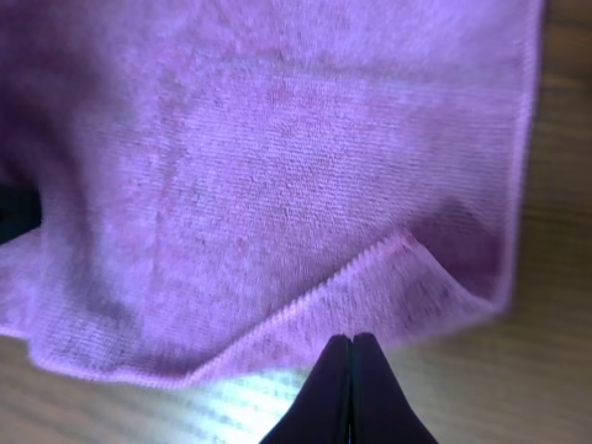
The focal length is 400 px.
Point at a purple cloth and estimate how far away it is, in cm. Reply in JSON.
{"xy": [264, 147], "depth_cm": 16.6}
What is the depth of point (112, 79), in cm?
18.4
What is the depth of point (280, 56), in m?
0.170
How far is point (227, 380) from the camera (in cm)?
16.2
